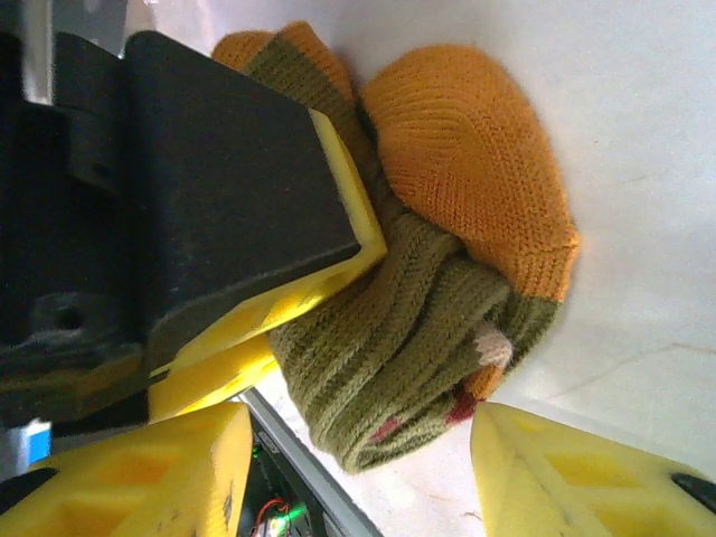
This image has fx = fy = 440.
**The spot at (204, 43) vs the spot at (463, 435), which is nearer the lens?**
spot at (463, 435)

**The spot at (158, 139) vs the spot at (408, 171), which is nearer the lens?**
spot at (158, 139)

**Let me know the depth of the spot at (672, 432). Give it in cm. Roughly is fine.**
8

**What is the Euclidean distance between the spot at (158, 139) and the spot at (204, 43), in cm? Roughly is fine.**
23

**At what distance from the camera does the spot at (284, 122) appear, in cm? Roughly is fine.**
8

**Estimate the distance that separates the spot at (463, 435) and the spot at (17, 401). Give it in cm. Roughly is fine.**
11

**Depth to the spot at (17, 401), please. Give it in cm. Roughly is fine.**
6

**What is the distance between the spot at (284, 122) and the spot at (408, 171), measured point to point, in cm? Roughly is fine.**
3

